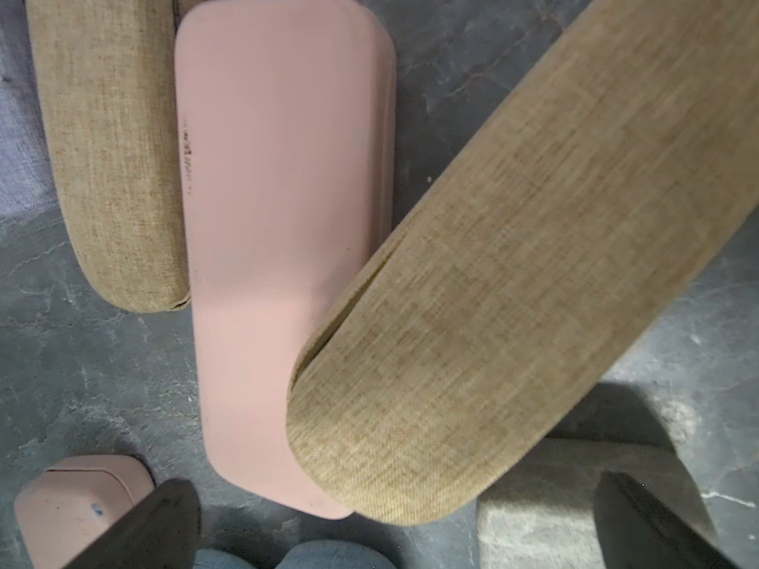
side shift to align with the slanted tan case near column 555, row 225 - Right 3.3 cm.
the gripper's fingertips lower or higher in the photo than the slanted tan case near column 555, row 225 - Lower.
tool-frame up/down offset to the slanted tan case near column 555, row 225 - Up 5.4 cm.
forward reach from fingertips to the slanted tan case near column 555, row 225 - 2.0 cm.
